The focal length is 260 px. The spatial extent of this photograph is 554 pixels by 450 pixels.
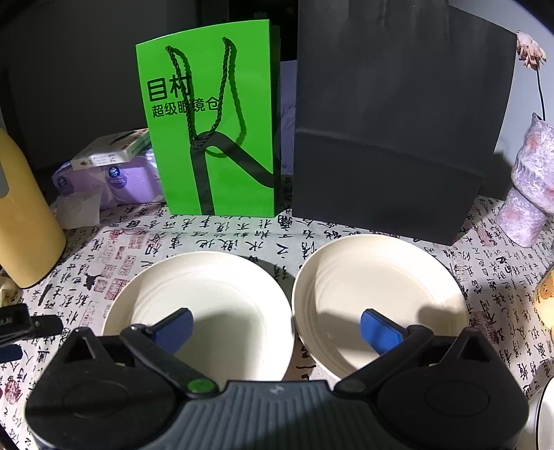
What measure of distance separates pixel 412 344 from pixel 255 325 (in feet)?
0.67

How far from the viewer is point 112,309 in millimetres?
237

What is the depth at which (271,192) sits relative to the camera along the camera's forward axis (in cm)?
35.4

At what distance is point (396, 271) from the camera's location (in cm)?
30.0

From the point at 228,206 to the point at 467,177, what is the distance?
34.1 centimetres

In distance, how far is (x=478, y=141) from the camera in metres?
0.22

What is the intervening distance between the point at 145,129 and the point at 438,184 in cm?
47.1

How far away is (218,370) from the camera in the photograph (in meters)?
0.23

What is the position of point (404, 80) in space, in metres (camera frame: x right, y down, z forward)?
(0.140, -0.188, 0.213)

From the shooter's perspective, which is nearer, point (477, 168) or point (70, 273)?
point (477, 168)

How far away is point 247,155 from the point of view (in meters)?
0.32

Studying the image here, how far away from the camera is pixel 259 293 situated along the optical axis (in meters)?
0.28

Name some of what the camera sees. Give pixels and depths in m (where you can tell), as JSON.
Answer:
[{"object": "mottled vase", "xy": [529, 187]}, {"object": "black bag", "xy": [395, 138], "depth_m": 0.261}, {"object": "green paper bag", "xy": [211, 131], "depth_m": 0.293}]

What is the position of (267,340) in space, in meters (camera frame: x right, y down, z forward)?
(-0.010, 0.090, 0.246)

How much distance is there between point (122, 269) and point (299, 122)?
0.31m

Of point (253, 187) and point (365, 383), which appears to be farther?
point (253, 187)

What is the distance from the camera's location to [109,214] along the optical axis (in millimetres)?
406

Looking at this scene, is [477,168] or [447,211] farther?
[447,211]
